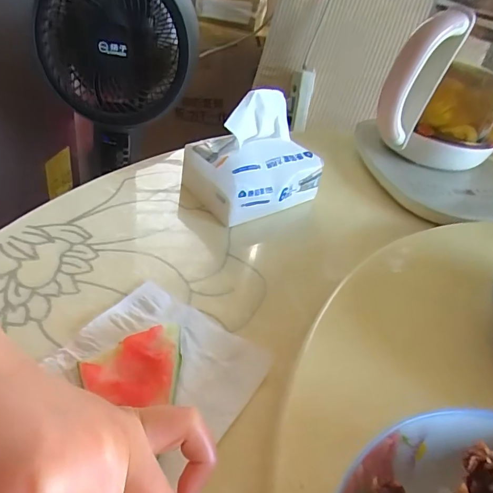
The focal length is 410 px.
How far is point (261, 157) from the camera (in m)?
0.40
